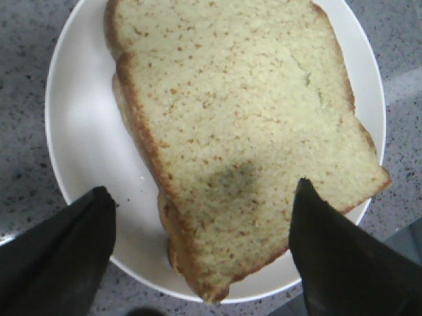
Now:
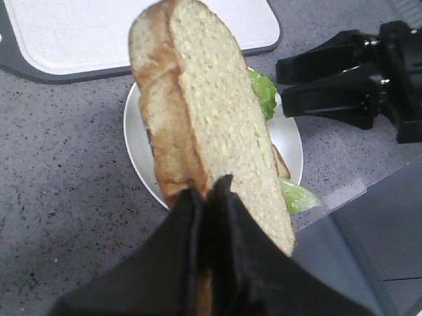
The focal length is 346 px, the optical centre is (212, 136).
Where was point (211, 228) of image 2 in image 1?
moved
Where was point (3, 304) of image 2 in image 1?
out of view
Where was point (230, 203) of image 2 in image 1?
on the gripper
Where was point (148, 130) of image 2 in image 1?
moved
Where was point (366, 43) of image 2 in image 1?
out of view
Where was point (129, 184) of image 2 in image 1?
hidden
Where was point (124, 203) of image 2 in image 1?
hidden
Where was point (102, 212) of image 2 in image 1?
hidden
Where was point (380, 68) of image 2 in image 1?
out of view
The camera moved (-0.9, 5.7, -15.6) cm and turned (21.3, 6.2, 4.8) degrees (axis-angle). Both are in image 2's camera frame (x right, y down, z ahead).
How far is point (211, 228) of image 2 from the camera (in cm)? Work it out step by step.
In image 1: it moved, so can't triangulate
Estimated depth: about 11.6 cm
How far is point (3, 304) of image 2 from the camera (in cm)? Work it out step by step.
In image 1: out of view, so can't triangulate
Estimated depth: about 22.3 cm
